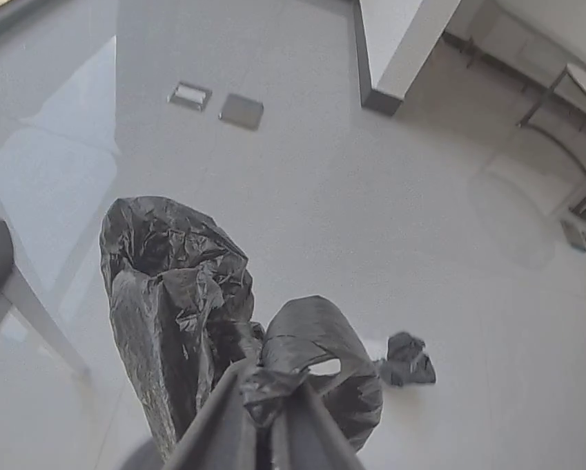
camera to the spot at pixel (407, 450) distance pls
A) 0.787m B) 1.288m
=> A
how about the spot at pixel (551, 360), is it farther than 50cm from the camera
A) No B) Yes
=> B
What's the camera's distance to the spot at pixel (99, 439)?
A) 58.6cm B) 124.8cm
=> A
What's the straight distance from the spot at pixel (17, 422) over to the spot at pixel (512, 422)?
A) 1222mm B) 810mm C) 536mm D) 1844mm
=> A
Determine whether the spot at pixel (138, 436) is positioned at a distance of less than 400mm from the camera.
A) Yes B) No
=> B
